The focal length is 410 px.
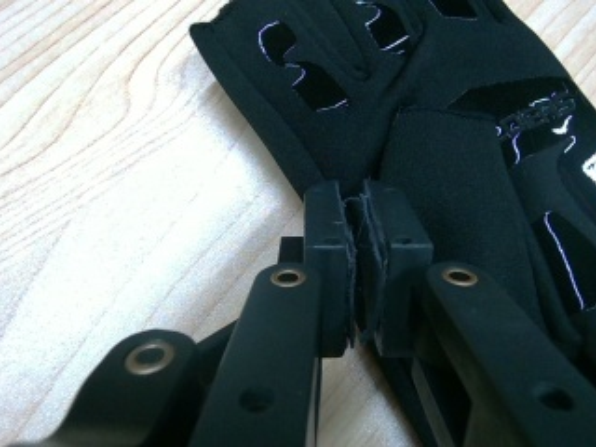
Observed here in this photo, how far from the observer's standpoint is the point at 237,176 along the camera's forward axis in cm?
11.8

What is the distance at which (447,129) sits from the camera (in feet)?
0.370

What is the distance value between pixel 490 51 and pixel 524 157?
0.038m

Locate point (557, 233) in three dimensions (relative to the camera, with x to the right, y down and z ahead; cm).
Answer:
(7.0, 0.3, 10.4)

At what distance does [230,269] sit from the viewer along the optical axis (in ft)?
0.359

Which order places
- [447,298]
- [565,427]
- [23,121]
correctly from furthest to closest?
[23,121] > [447,298] > [565,427]

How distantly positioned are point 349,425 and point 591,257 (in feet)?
0.253

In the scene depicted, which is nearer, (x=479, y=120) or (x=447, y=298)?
(x=447, y=298)

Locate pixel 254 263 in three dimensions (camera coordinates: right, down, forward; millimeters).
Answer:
(-12, 11, 110)

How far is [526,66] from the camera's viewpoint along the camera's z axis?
12.4cm

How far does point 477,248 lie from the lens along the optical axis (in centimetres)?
10.1

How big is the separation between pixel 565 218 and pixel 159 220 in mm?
111

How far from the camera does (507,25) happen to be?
5.10 inches

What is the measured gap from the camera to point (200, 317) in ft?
0.345

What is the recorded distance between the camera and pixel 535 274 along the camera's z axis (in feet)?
0.332

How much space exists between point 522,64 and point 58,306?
151 millimetres

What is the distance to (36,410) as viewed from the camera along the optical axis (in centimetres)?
9.7

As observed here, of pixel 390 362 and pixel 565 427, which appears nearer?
pixel 565 427

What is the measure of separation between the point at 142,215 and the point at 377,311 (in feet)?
0.227

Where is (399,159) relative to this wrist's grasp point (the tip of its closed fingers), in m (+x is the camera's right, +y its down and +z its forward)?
(0.016, -0.013, 0.002)

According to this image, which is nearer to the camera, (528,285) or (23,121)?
(528,285)

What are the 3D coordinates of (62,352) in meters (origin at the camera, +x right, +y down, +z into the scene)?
(-0.057, 0.031, 0.101)

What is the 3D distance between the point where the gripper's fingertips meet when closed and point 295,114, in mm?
29

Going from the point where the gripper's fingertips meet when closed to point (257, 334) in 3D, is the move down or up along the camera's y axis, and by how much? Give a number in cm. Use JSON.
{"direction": "down", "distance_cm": 2.1}

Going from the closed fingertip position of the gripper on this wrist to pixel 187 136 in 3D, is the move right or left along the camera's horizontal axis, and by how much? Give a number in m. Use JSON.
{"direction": "left", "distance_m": 0.044}

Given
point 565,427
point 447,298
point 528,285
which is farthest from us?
point 528,285

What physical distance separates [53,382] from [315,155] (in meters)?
0.085
